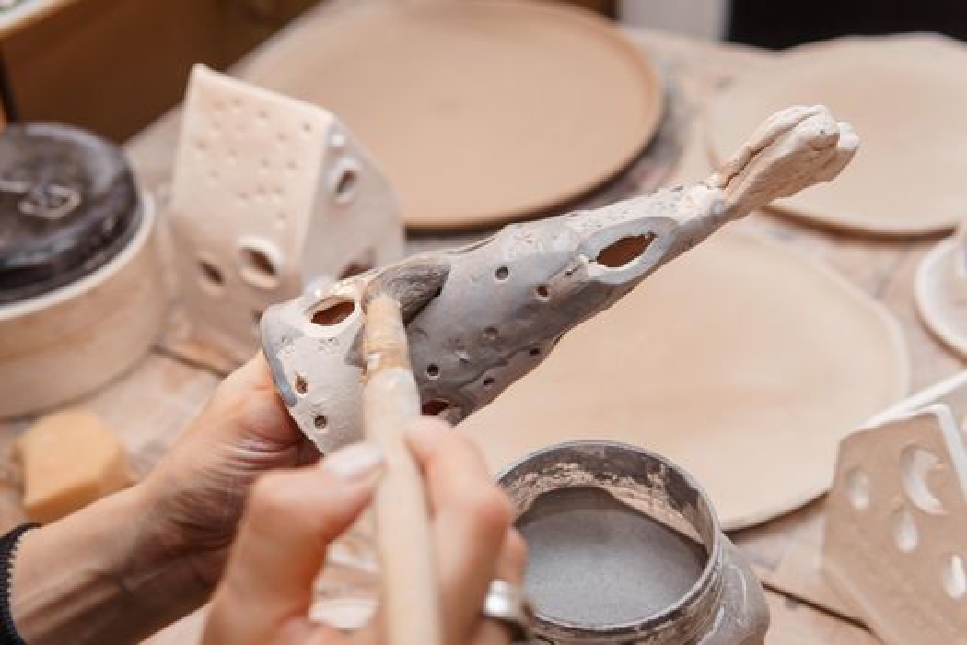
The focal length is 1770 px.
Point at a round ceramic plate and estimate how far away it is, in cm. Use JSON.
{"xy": [719, 376], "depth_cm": 78.2}
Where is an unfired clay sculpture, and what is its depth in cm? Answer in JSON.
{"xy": [533, 284], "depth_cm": 58.7}
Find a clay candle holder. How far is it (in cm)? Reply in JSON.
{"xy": [267, 207], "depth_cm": 78.0}
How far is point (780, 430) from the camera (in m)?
0.752
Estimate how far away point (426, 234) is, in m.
0.887
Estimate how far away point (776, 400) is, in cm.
76.8
